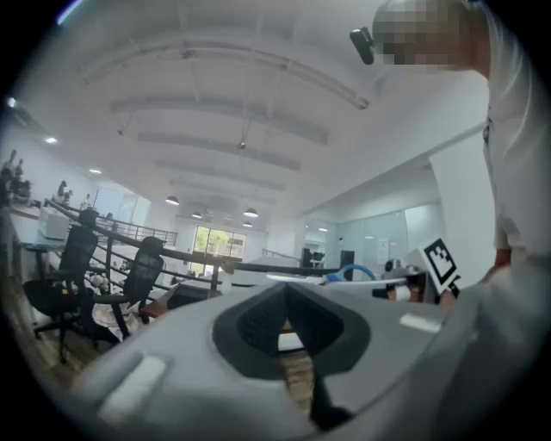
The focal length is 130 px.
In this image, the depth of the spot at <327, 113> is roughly 6.9 ft.
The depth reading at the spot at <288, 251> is 14.7 ft.
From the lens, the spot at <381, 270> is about 9.1 ft away.
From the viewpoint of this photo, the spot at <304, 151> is 11.1 ft away.
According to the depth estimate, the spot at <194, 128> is 8.9 ft from the camera.
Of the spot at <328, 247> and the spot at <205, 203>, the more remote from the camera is the spot at <205, 203>.
